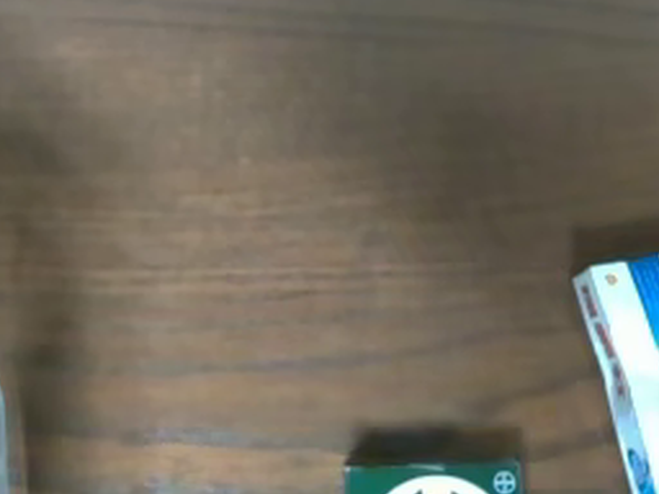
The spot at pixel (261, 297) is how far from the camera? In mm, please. I'd say 335 millimeters.
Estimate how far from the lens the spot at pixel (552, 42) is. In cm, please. 36.7 centimeters or so.
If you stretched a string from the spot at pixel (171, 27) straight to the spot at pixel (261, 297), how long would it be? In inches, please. Around 4.9 inches, point to point.
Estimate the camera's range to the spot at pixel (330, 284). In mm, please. About 337 millimeters from the camera.
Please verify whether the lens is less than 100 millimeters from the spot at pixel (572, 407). nope
